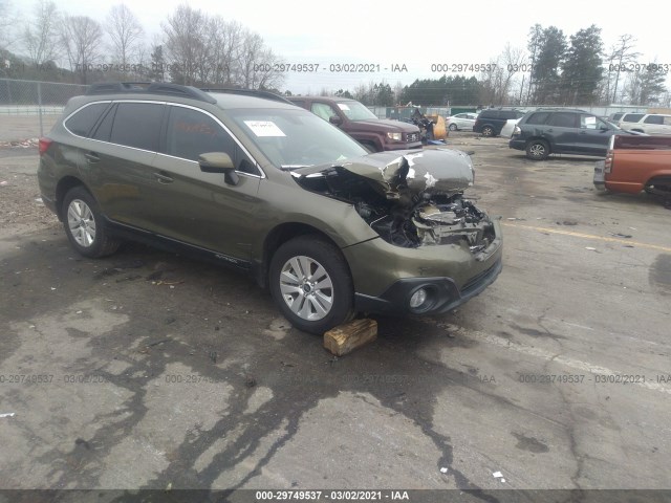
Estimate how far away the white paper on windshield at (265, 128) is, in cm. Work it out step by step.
Edges: (244, 120), (285, 136)
Real size ≈ 39.3 cm
Size in the image = √((285 - 244)² + (136 - 120)²) = 44 px
Focal length ≈ 500 px
Depth = focal length × real size / size in the image = 500 × 39.3 / 44 = 446.6 cm
